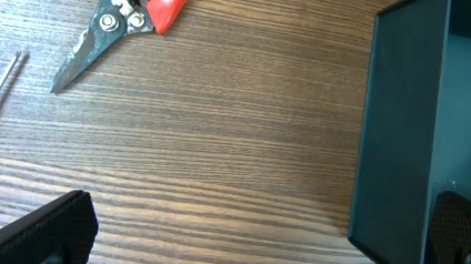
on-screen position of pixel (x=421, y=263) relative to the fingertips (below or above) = below
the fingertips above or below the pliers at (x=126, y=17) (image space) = below
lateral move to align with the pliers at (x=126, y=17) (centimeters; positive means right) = -9.3
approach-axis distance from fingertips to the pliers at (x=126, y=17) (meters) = 0.163
